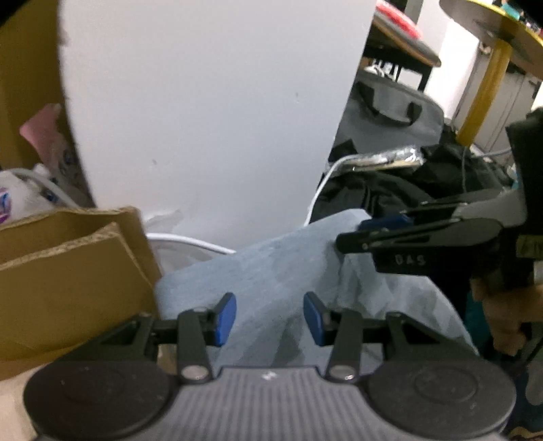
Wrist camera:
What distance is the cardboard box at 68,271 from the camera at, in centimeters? It's 15.8 centimeters away.
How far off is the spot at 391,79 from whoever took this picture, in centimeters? Somewhere near 43.5 centimeters.
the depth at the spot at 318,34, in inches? Maybe 6.3 inches.
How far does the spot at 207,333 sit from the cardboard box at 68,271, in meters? The distance is about 0.158 meters.
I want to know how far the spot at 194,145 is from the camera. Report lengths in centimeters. Looks like 18.9 centimeters.
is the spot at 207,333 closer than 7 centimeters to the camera No.
